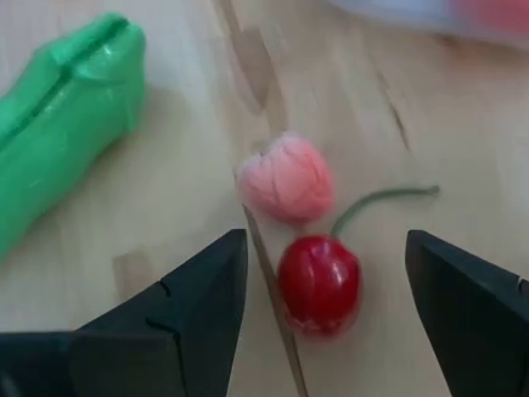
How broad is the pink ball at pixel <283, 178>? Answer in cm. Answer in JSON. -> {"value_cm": 2.4}
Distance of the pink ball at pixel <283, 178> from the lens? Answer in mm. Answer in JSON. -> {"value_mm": 107}
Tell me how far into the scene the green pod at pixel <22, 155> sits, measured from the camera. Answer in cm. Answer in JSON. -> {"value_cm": 10.5}
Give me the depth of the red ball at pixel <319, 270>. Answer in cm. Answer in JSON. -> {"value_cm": 10.1}
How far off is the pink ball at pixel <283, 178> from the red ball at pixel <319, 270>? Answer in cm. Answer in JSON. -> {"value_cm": 2.6}
